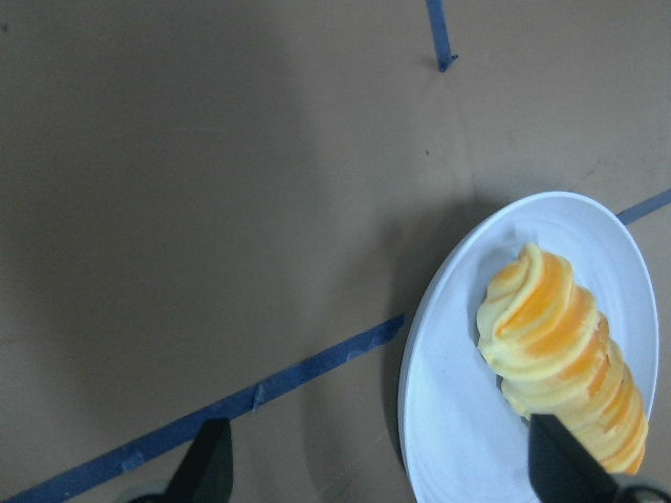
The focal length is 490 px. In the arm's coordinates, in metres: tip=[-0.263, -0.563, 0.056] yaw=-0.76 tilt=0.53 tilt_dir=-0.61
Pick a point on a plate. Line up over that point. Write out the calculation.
Plate: pixel (452, 419)
Spot straight below the gripper: (299, 382)
Error right in the image ≈ 0.086 m
Error up in the image ≈ -0.034 m
Image right, in the arm's axes = (cos(yaw), sin(yaw)) = (cos(-0.76), sin(-0.76)) = (0.725, -0.689)
Image up, in the arm's axes = (-sin(yaw), cos(yaw)) = (0.689, 0.725)
Move = error right * image right + error up * image up = 0.086 * (0.725, -0.689) + (-0.034) * (0.689, 0.725) = (0.039, -0.084) m
Goal = tip + move = (-0.263, -0.563) + (0.039, -0.084) = (-0.224, -0.647) m
Length of the move = sqrt(0.039^2 + (-0.084)^2) = 0.093 m
Already lined up (within 0.02 m)? 0.093 >= 0.02, so no
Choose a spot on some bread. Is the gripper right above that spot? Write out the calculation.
Bread: pixel (556, 355)
Spot straight below the gripper: (299, 382)
Error right in the image ≈ 0.111 m
Error up in the image ≈ 0.005 m
Image right, in the arm's axes = (cos(yaw), sin(yaw)) = (cos(-0.76), sin(-0.76)) = (0.725, -0.689)
Image up, in the arm's axes = (-sin(yaw), cos(yaw)) = (0.689, 0.725)
Move = error right * image right + error up * image up = 0.111 * (0.725, -0.689) + 0.005 * (0.689, 0.725) = (0.084, -0.073) m
Goal = tip + move = (-0.263, -0.563) + (0.084, -0.073) = (-0.179, -0.636) m
Length of the move = sqrt(0.084^2 + (-0.073)^2) = 0.111 m
Lined up (within 0.02 m)? 0.111 >= 0.02, so no
